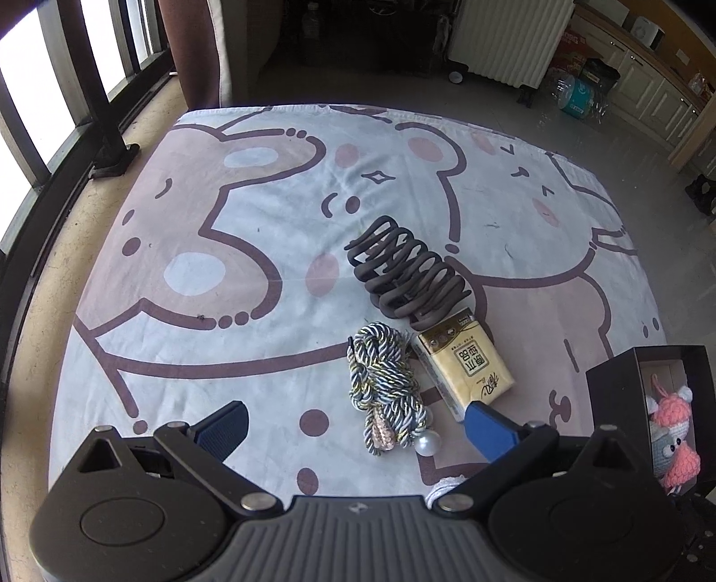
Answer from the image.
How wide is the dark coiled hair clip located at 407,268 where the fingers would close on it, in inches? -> roughly 2.6in
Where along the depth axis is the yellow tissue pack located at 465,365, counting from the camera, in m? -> roughly 0.239m
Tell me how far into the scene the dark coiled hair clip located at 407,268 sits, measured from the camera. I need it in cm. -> roughly 25.5cm
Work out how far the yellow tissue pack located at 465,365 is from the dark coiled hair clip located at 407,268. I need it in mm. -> roughly 86mm
